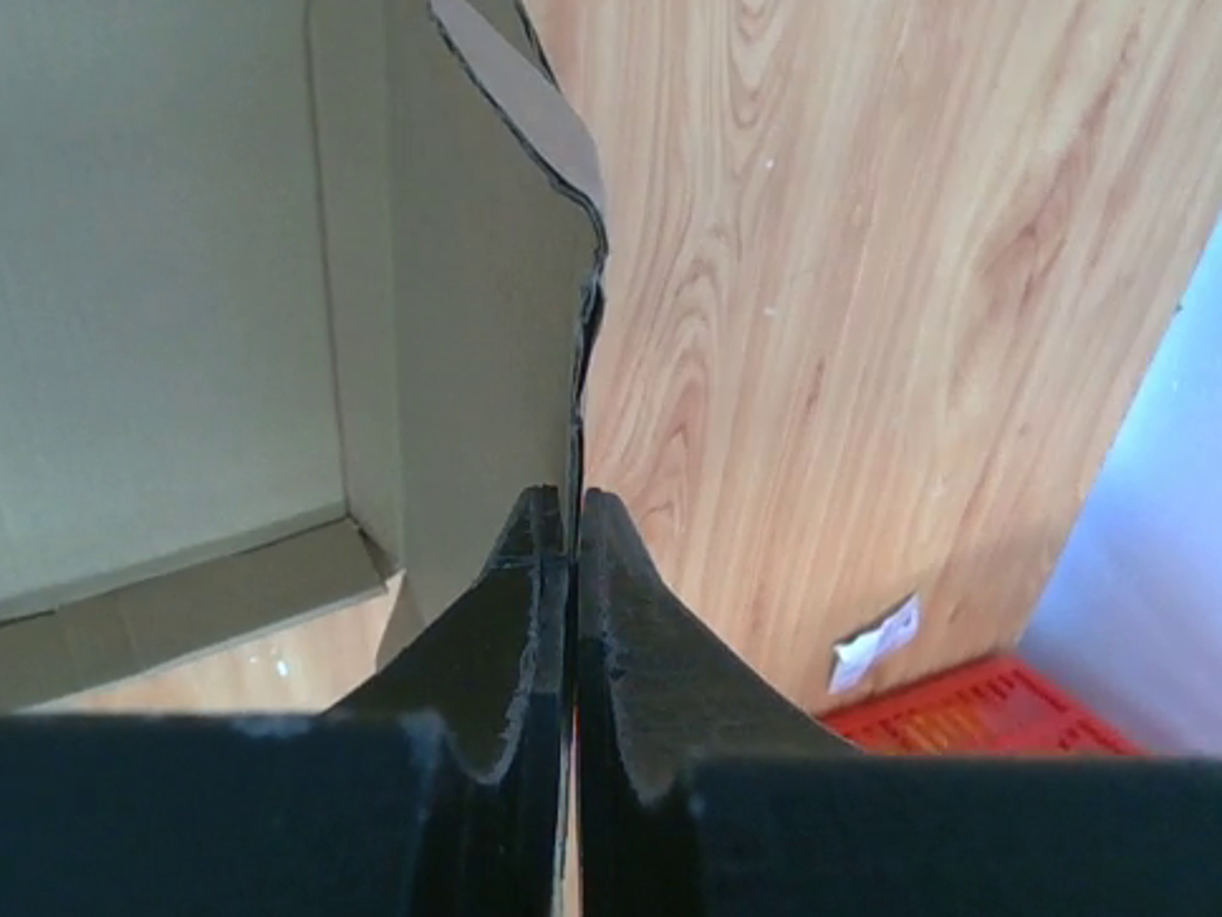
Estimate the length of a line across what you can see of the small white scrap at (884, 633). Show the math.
True size ≈ 6.5 cm
Opposite edges: (831, 677), (917, 607)
Size in pixels = √((917 − 831)² + (677 − 607)²) = 111 px
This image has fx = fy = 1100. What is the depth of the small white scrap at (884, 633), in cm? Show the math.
Depth = focal length × true size ÷ size in pixels = 1100 × 6.5 ÷ 111 = 64.4 cm
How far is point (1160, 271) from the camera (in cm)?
55.3
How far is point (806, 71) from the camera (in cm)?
35.2
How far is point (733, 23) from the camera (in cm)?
32.5
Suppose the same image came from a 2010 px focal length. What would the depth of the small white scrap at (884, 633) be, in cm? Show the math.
Depth = focal length × true size ÷ size in pixels = 2010 × 6.5 ÷ 111 = 117.7 cm
